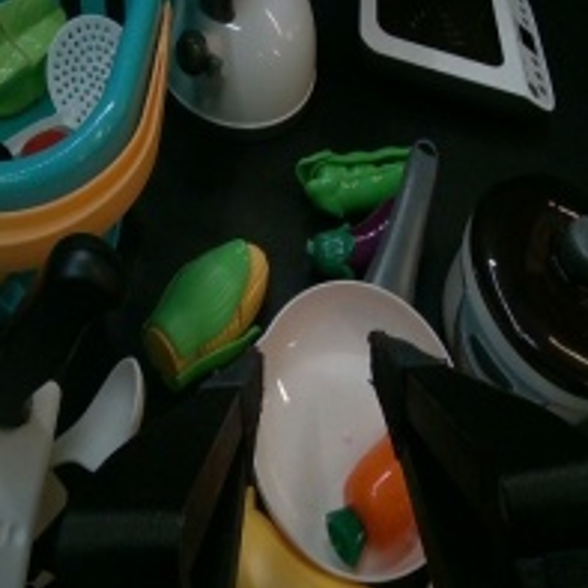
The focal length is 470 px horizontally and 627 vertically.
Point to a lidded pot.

(x=553, y=276)

